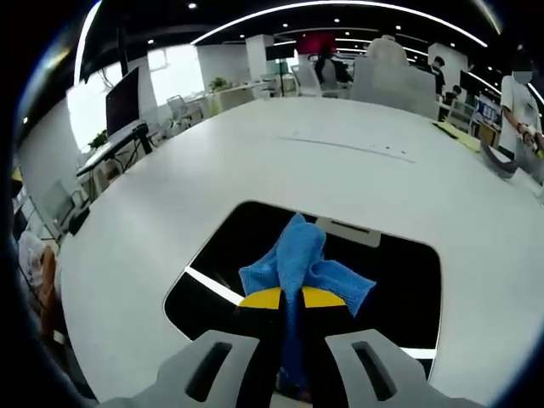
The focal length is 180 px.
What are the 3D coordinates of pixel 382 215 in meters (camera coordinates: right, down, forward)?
(0.111, 0.007, 0.179)

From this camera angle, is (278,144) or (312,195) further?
(278,144)

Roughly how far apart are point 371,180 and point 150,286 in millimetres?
303

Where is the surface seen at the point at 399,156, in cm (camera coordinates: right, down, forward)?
(21.7, -9.8, 27.5)

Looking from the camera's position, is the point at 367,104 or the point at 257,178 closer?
the point at 257,178

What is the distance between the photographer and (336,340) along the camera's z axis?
0.056 m

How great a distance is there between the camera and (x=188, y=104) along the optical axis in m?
3.183

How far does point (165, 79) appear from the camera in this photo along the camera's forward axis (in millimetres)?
2882

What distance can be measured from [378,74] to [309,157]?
81.8 cm

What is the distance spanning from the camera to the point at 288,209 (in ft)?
0.634

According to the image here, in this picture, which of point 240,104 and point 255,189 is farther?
point 240,104

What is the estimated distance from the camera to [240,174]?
0.882ft

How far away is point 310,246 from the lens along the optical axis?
124 mm

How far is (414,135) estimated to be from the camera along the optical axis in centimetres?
36.4

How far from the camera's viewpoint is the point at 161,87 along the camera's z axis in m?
2.916

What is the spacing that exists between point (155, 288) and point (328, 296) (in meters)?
0.166

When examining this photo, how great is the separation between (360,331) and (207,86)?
5.740 metres

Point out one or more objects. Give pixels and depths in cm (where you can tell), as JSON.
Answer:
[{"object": "mirror", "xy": [399, 280]}, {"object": "blue cloth", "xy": [302, 263], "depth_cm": 11.4}]
